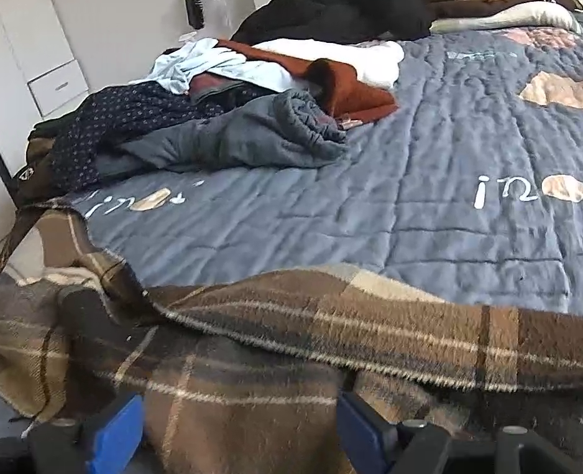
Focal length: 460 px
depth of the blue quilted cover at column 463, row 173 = 0.531 metres.
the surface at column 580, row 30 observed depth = 1.143 metres.
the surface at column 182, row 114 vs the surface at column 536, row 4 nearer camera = The surface at column 182, row 114.
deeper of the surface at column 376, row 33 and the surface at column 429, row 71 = The surface at column 376, row 33.
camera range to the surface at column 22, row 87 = 1.884 metres.
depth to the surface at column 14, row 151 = 1.847 metres.
